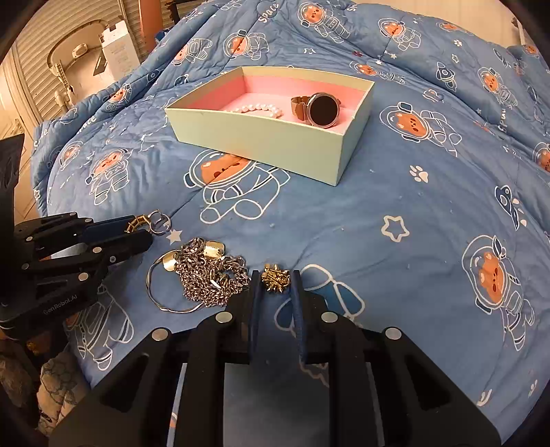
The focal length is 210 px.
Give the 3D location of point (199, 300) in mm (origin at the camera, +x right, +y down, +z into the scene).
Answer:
(-44, 47, 115)

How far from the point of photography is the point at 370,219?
13.4cm

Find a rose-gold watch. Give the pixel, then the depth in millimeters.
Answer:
(321,110), 196 millimeters

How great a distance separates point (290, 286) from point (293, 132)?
0.337ft

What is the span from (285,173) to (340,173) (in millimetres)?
46

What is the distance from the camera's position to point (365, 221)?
134 millimetres

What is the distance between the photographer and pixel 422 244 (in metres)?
0.118

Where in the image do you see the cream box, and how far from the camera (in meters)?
(261, 138), 0.160 meters

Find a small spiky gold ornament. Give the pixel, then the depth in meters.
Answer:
(275, 277), 0.118 meters

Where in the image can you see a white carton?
[119,52]

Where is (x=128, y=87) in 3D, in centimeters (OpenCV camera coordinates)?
(-36.9, -33.8, 35.6)

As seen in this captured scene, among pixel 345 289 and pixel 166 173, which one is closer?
pixel 345 289

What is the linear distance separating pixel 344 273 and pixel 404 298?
0.134 feet

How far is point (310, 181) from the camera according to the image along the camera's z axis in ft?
0.537

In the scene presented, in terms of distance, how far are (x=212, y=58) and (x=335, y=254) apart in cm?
50.0

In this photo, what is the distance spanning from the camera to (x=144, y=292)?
11.8cm

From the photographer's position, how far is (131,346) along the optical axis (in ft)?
0.307

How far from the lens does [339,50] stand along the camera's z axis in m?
0.344

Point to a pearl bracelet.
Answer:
(261, 109)

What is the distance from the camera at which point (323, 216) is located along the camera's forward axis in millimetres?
141

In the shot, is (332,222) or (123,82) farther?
(123,82)

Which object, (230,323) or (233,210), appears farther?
(233,210)

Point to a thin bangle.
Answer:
(155,296)
